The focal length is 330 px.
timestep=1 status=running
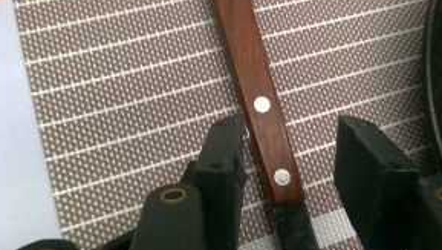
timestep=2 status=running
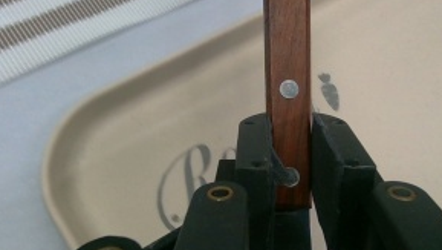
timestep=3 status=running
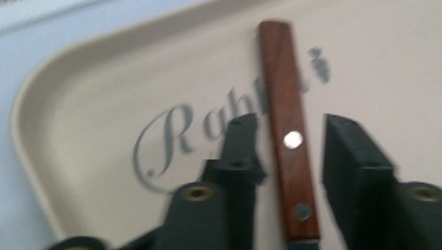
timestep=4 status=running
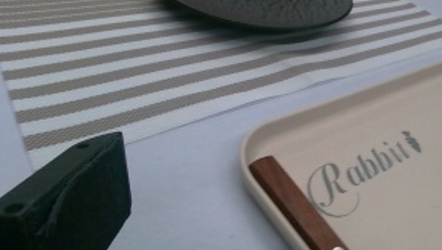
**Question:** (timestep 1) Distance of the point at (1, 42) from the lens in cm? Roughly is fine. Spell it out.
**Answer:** fourteen centimetres

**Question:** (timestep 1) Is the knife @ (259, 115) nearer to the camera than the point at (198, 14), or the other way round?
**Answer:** the knife @ (259, 115)

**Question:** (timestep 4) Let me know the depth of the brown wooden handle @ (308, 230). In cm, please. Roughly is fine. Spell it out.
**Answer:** fourteen centimetres

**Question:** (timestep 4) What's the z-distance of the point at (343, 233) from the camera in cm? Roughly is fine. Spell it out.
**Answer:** sixteen centimetres

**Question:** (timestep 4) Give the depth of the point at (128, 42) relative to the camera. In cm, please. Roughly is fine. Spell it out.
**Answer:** twenty-seven centimetres

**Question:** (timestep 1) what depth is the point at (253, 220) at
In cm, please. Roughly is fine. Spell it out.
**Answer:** twelve centimetres

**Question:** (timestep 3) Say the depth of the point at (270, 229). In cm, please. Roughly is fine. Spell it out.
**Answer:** eleven centimetres

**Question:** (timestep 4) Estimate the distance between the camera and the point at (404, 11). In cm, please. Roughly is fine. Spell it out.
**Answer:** forty centimetres

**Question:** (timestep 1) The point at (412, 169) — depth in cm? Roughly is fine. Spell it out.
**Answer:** seven centimetres

